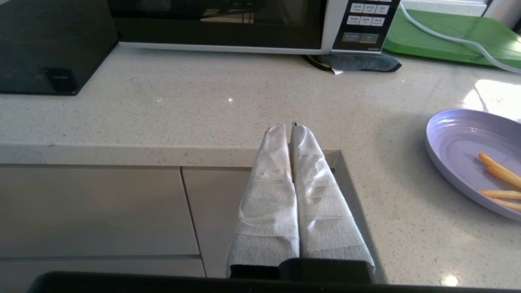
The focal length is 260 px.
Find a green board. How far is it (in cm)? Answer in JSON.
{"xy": [408, 41], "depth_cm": 58.0}
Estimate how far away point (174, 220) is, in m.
0.487
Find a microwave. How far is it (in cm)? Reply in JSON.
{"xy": [285, 27], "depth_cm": 45.6}
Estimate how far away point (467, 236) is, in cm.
27.4
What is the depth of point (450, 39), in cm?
61.4
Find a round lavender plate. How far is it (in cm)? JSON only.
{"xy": [465, 132], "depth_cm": 39.0}
